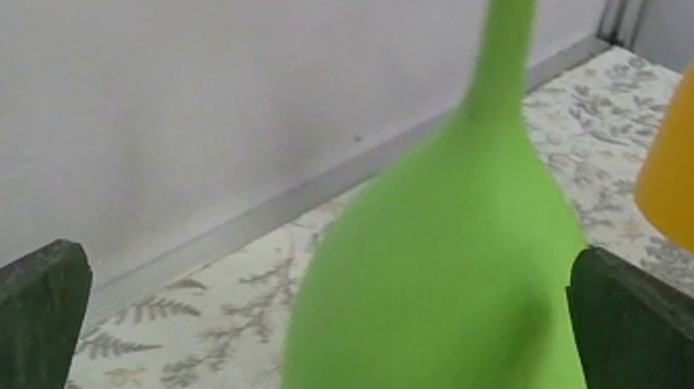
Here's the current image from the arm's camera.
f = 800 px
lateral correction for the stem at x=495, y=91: Right
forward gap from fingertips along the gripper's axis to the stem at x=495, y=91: 2.9 cm
